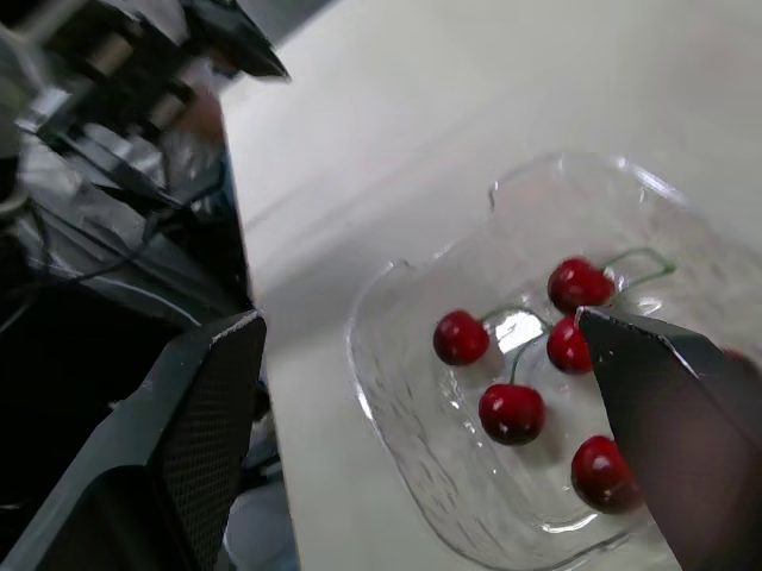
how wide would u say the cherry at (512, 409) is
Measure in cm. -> To grasp the cherry at (512, 409), the gripper must open about 3.1 cm.
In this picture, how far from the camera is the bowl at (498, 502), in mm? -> The bowl at (498, 502) sits 226 mm from the camera.
